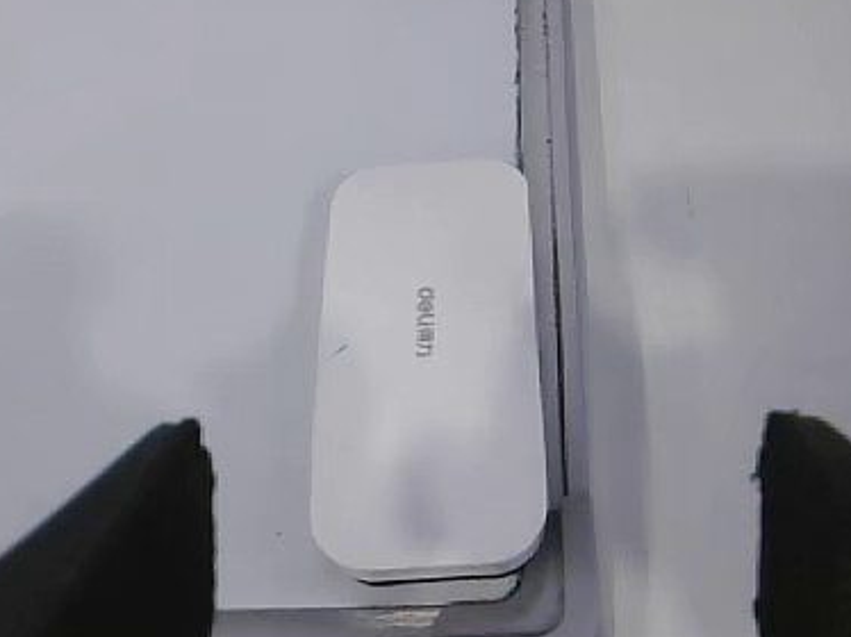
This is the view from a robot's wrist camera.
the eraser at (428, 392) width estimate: 60mm.
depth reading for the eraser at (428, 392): 297mm.
